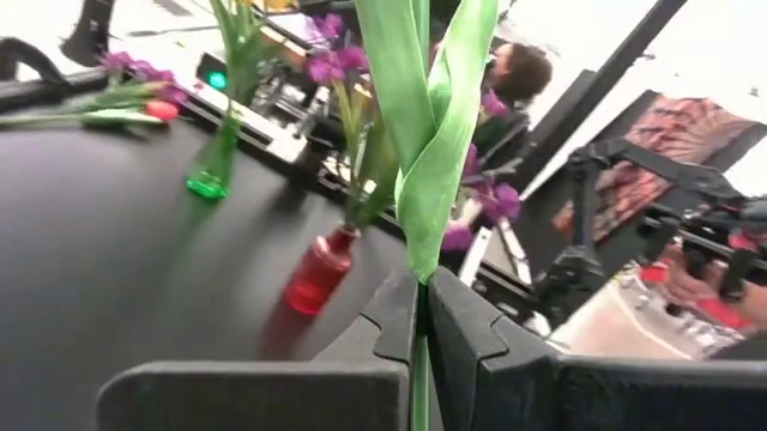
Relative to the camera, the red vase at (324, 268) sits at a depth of 18.3 in.
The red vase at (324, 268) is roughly 2.2 in across.
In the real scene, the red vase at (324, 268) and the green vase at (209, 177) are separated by 9.4 in, point to point.
